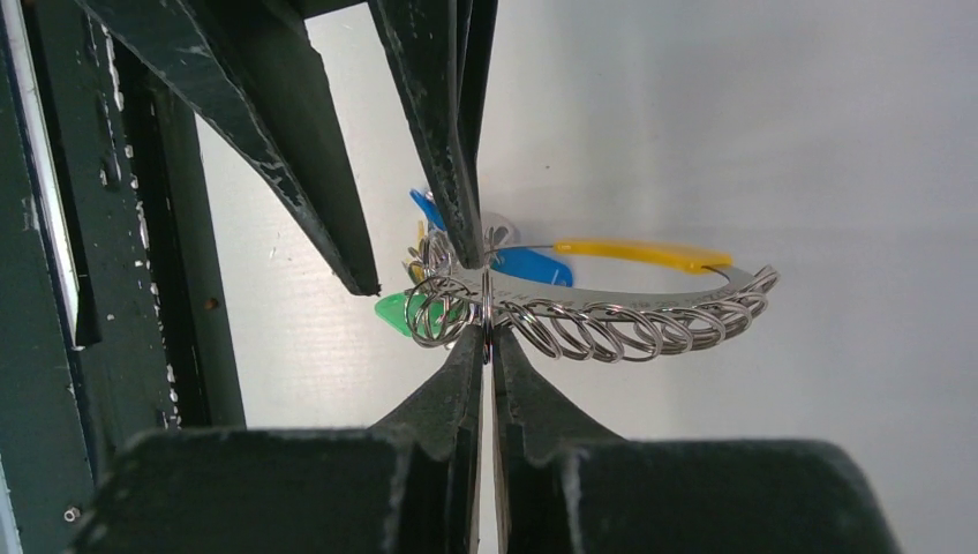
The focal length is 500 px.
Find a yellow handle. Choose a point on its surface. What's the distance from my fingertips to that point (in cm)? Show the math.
Where the fingertips would meet: pixel (487, 334), depth ≈ 14.9 cm
Yellow handle: pixel (687, 259), depth ≈ 27.7 cm
Ahead = object depth − fingertip depth = 27.7 − 14.9 = 12.8 cm
Right of the fingertips ≈ 11.1 cm
Down from the fingertips ≈ -2.7 cm
Distance = √(ahead² + right² + down²) = √(12.8² + 11.1² + (-2.7)²) = 17.2 cm
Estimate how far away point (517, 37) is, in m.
0.27
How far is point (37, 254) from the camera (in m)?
0.29
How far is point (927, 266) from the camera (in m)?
0.27
